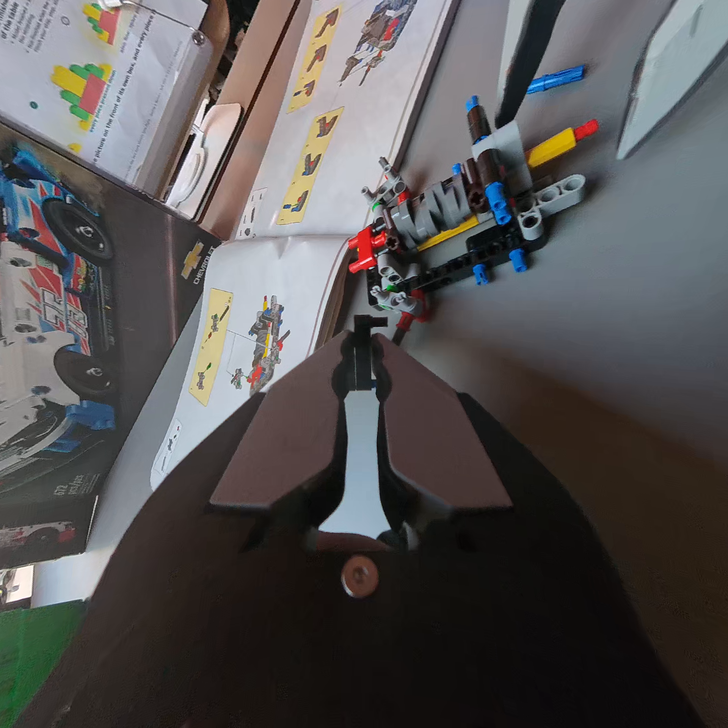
Q1. If I'm looking through this camera, how far away is the spot at pixel <631, 377>? Answer in cm. Reply in plain English.
A1. Depth: 10.4 cm.

Q2. I'd like to know the distance between the spot at pixel <199, 370> and the spot at pixel <508, 419>. Answer in cm. Reply in plain English.
A2. Around 28.3 cm.

Q3. Compute the depth of the spot at pixel <496, 618> in camera coordinates. Answer in cm. Reply in plain English.
A3. About 4.5 cm from the camera.

Q4. What's the depth to the spot at pixel <508, 419>? Answer in cm. Reply in plain English.
A4. I'd say 12.5 cm.

Q5. Is the spot at pixel <701, 589> further back in the scene than the spot at pixel <199, 370>?
A5. No.

Q6. I need the actual distance from the spot at pixel <496, 618> to the spot at pixel <701, 589>, not the on-screen one. Answer in cm. Reply in plain English.
A6. Somewhere around 8.8 cm.

